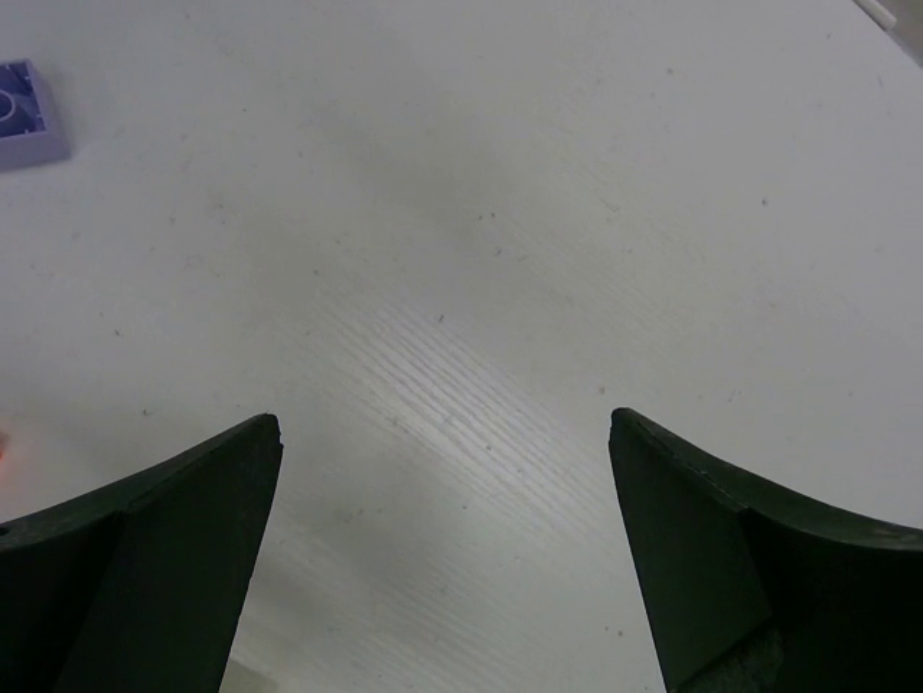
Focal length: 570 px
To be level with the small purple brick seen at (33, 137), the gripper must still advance 12.2 centimetres.
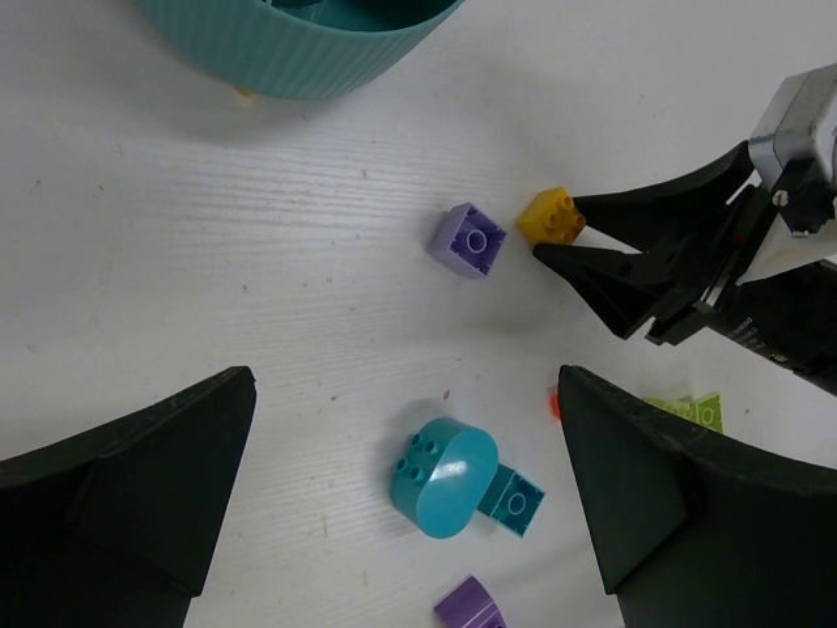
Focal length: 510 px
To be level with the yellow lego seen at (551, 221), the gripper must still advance 17.1 centimetres.
